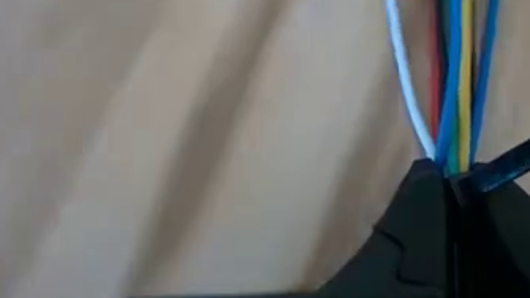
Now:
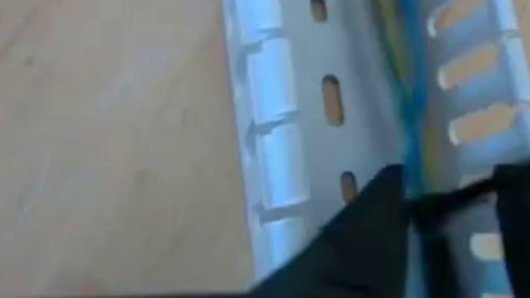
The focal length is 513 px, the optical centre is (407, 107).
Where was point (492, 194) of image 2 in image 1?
on the gripper
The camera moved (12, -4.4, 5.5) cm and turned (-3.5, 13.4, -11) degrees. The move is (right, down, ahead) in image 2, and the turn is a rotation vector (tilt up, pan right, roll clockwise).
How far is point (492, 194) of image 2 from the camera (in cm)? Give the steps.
Match in image 1: it moves with the camera, so can't triangulate
Estimated depth ≈ 10.6 cm
